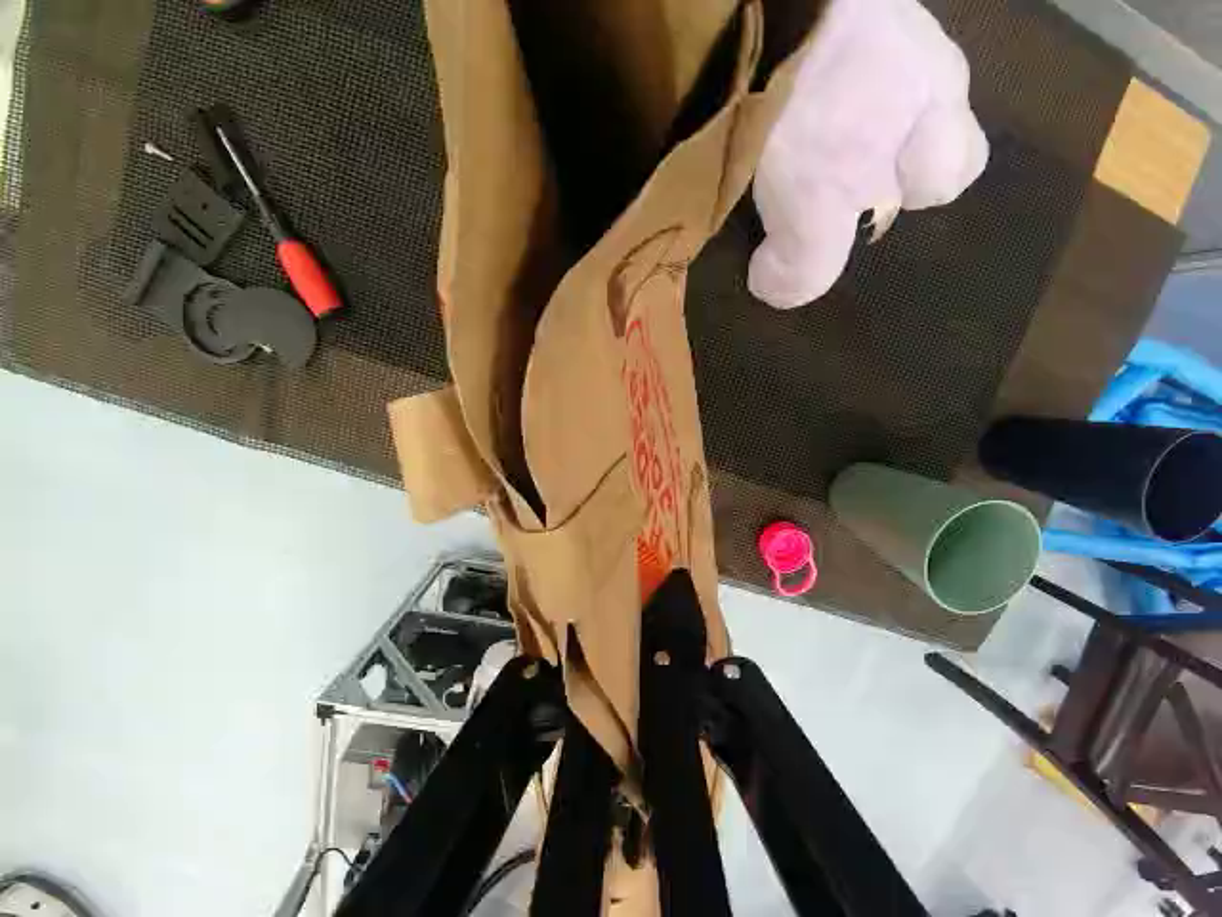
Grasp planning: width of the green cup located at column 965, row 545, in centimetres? ~8.1 cm
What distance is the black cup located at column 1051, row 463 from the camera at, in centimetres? ~41.5 cm
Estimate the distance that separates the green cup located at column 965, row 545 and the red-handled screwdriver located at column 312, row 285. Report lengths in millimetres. ~601 mm
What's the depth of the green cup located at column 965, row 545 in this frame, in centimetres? ~38.2 cm
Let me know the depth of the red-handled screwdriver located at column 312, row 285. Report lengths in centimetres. ~39.2 cm
